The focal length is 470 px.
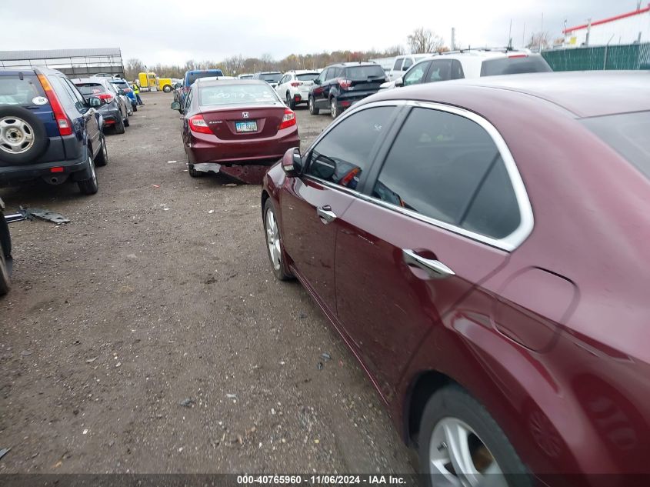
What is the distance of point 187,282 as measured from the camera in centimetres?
439

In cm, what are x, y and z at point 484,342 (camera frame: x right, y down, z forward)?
(49, 30, 145)

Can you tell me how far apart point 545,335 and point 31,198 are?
8.22 m

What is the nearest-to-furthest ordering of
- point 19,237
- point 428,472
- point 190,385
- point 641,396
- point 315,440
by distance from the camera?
point 641,396 < point 428,472 < point 315,440 < point 190,385 < point 19,237

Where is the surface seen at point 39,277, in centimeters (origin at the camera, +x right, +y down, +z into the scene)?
(-278, 33, 461)

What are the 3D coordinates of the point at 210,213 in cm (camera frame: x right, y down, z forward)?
(-159, -42, 658)

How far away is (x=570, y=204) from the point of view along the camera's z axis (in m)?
1.42

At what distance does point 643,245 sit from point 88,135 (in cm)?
795

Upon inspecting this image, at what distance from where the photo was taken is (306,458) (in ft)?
7.66

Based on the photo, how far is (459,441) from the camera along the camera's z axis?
164 centimetres

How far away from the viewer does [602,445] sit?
3.80 ft

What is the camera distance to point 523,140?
5.39ft

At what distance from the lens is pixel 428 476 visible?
72.6 inches

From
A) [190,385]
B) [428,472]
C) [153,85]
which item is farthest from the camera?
[153,85]

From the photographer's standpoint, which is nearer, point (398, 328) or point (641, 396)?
point (641, 396)

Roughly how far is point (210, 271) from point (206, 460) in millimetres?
2495

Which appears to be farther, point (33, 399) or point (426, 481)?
point (33, 399)

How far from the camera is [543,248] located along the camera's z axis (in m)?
1.43

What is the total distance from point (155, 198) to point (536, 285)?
23.0 feet

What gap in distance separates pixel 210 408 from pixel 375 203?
4.96ft

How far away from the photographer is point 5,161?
19.7 feet

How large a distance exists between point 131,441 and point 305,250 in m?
1.54

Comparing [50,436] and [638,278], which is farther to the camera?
[50,436]
